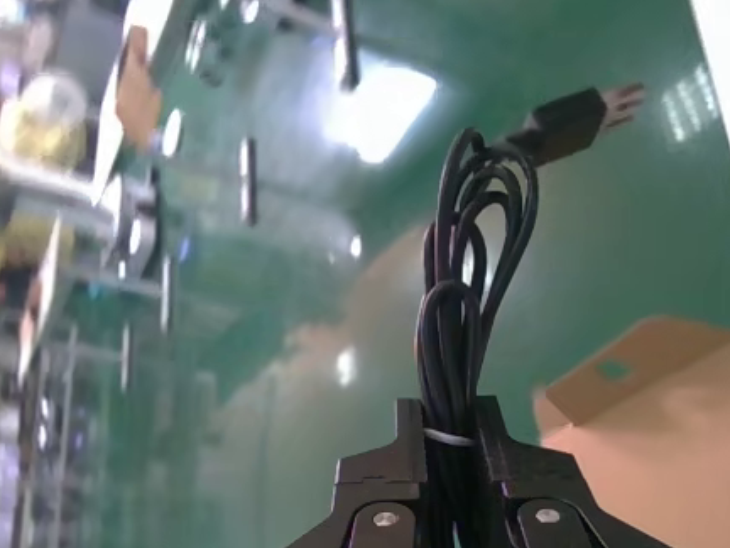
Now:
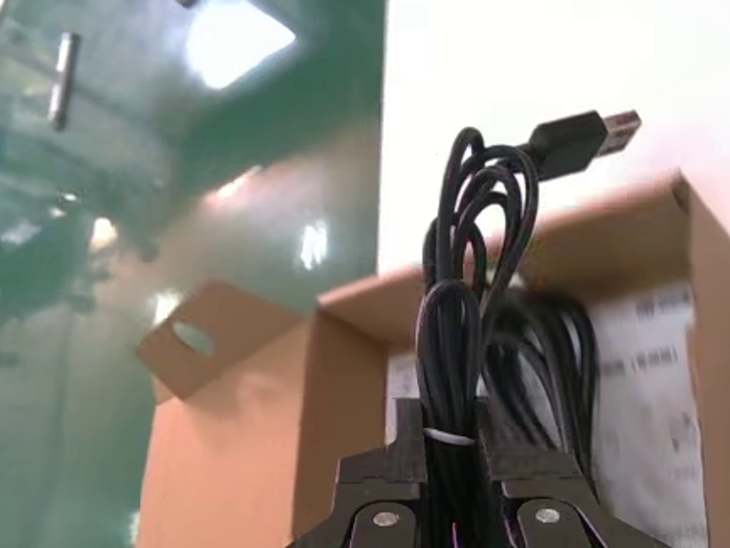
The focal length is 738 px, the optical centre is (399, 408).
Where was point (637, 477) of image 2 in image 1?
out of view
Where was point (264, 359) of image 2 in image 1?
[694, 374]
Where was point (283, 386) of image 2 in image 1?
[729, 393]
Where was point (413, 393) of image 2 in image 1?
out of view
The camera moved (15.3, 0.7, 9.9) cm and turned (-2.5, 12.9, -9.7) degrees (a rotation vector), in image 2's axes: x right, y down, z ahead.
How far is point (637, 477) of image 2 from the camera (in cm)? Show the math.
Same point in image 1: out of view, so can't triangulate
Depth by eye ≈ 28.9 cm
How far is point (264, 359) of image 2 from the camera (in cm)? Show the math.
Same point in image 1: (694, 374)
Lens distortion: small
Corrected for the turn = (694, 374) rotated by (2.5, -12.9, 9.7) degrees = (519, 378)
Parallax in x = 519 − 264 = 255 px
Pixels from centre = 519 − 399 = 120 px
Depth = (focal length × move right − pixels from centre × move ahead) ÷ parallax = (738 × 15.3 − 120 × 9.9) ÷ 255 = (11291.4 − 1188) ÷ 255 = 10103.4 ÷ 255 = 39.6 cm
